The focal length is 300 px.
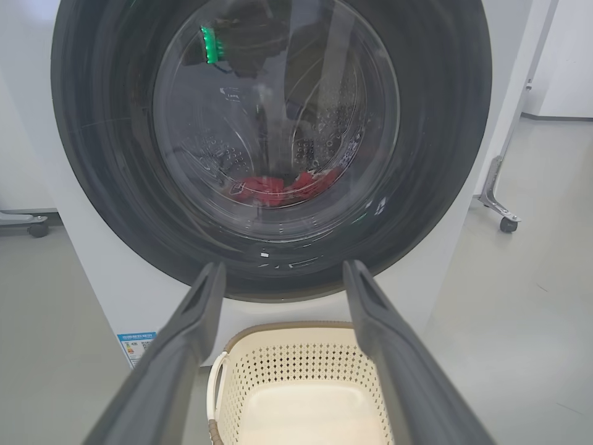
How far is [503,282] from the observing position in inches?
32.10

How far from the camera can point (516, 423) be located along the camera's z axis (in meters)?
0.50

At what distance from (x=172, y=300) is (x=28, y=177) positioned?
27.98 inches

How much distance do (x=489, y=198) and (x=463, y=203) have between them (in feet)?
2.73

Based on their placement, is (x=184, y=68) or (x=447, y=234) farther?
(x=447, y=234)

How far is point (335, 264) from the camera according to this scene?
405 millimetres

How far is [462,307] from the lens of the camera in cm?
72.9

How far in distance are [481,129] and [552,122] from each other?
10.326ft

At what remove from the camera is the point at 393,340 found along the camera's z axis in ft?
0.23

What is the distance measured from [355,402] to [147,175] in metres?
0.47

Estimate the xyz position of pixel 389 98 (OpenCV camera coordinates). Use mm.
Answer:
(107, -143, 354)

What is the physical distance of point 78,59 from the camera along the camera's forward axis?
0.807ft

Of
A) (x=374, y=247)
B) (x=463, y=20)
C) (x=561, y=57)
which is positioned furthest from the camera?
(x=561, y=57)

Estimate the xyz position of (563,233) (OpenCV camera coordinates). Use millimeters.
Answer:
(892, 38, 1042)

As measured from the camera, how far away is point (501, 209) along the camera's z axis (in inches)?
42.10

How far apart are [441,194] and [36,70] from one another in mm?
451

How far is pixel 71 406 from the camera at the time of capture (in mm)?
476

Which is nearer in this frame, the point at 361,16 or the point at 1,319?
the point at 361,16

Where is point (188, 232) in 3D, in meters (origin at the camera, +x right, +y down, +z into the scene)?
(-0.130, 0.012, 0.360)

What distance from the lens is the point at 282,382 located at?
51.8 centimetres

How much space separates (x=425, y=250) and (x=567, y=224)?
1.00 metres

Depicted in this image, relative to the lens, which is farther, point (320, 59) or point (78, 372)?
point (78, 372)

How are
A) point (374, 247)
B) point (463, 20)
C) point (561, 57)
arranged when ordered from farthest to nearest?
point (561, 57), point (374, 247), point (463, 20)
